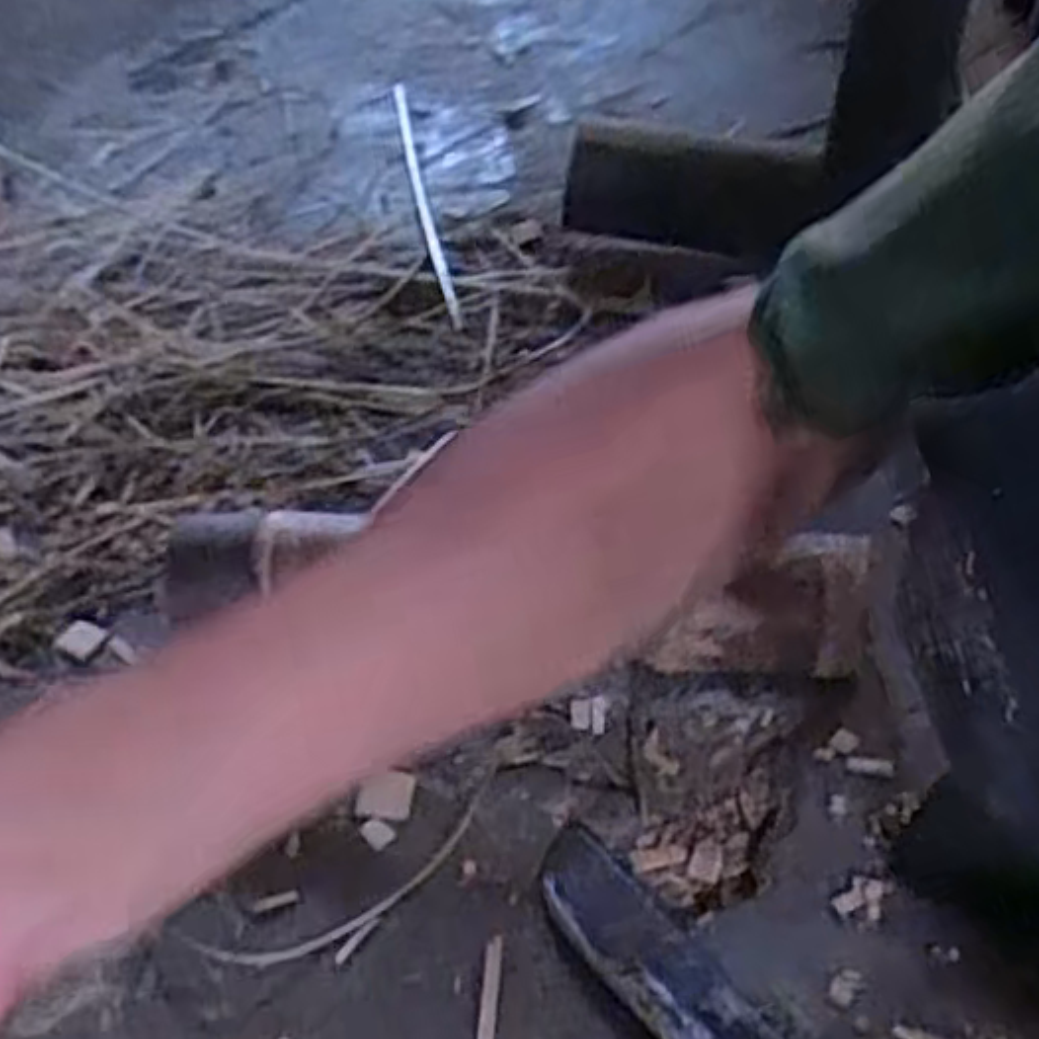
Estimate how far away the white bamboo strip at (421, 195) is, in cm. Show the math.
Edges: (394, 85), (455, 330)
True size ~ 19.6 cm
Size in the image = sqrt((455 - 394)**2 + (330 - 85)**2) = 252 px
Focal length ~ 1220 px
Distance from the camera = focal length * true size / size in the image = 1220 * 19.6 / 252 = 94.9 cm
